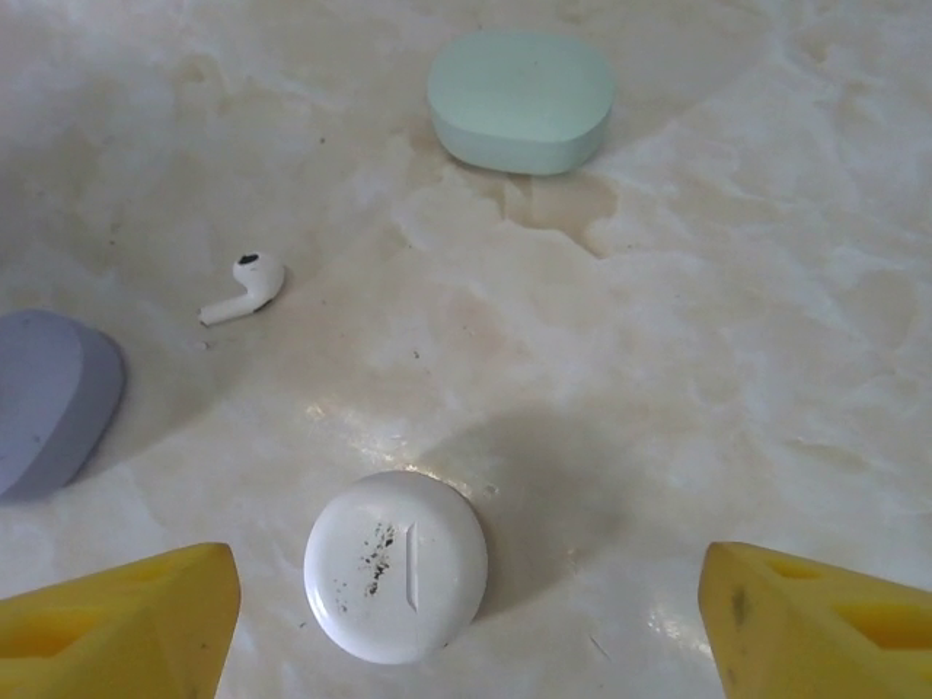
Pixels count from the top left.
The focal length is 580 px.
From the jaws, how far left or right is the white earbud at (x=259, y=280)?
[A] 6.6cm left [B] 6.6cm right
A
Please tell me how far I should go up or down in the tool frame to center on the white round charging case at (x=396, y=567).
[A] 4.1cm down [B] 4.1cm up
A
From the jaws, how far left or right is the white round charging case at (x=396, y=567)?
1.8cm left
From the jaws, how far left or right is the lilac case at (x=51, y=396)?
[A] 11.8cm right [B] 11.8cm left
B
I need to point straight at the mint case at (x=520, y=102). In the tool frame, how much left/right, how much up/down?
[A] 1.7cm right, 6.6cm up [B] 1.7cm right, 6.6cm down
A
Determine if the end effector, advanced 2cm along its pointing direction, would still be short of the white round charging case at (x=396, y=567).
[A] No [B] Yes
B
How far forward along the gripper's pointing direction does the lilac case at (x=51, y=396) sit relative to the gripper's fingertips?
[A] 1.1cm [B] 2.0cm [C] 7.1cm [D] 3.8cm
C
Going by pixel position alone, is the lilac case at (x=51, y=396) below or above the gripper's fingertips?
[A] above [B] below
A
